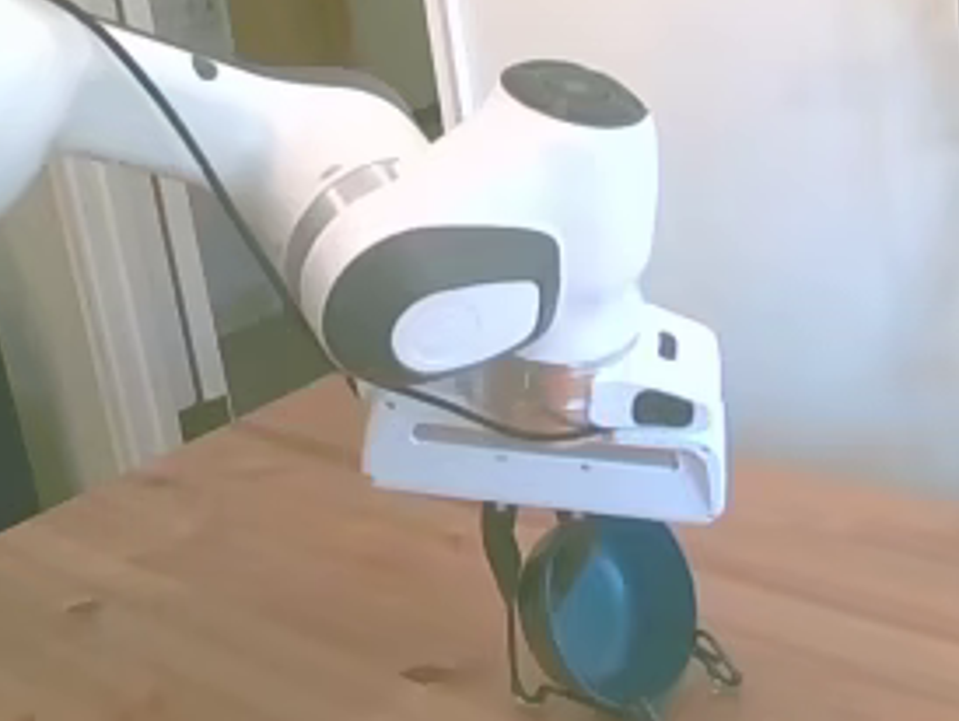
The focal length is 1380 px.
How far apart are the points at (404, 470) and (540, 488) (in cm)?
7.4
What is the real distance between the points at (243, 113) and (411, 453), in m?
0.210
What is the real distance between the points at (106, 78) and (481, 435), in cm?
27.3
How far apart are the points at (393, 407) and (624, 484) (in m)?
0.130
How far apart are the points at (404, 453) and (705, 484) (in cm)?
16.1
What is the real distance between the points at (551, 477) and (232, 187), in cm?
23.0
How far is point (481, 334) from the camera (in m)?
0.608
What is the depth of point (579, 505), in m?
0.750
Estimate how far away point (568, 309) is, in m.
0.649
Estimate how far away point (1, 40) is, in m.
0.472
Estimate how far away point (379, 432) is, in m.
0.735
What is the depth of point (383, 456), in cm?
74.5
